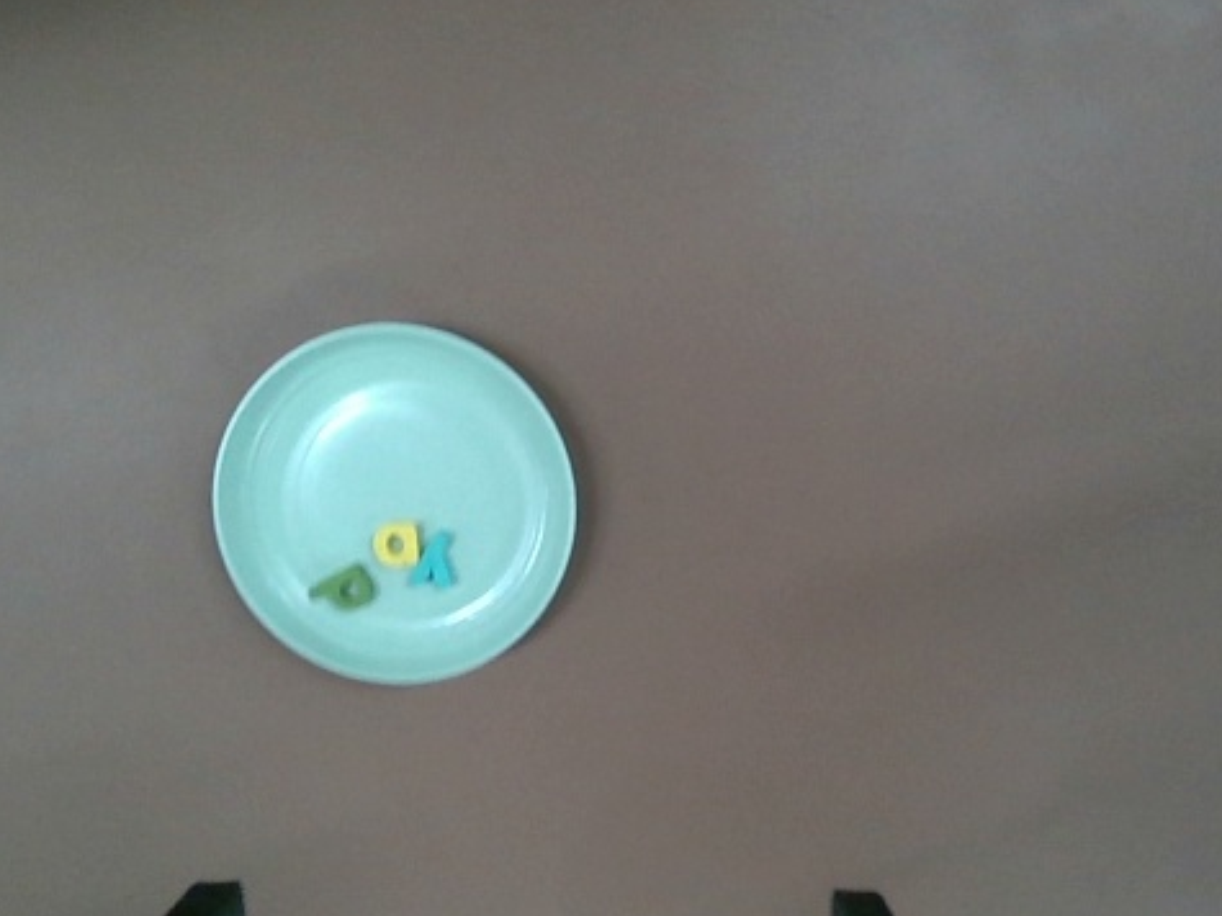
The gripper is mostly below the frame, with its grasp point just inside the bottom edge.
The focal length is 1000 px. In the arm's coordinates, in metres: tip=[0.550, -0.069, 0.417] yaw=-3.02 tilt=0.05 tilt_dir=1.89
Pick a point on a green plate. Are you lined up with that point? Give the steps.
Green plate: at (387, 423)
Going straight down, the gripper lands at: (579, 531)
Error right in the picture ≈ -0.105 m
Error up in the picture ≈ 0.064 m
Picture right, in the arm's axes = (cos(yaw), sin(yaw)) = (cos(-3.02), sin(-3.02)) = (-0.993, -0.121)
Picture up, in the arm's axes = (-sin(yaw), cos(yaw)) = (0.121, -0.993)
Move = error right × picture right + error up × picture up = -0.105 × (-0.993, -0.121) + 0.064 × (0.121, -0.993) = (0.112, -0.051) m
Goal = tip + move = (0.550, -0.069) + (0.112, -0.051) = (0.662, -0.120) m
Distance to move = √(0.112² + (-0.051)²) = 0.123 m
Lined up (within 0.02 m)? 0.123 ≥ 0.02, so no
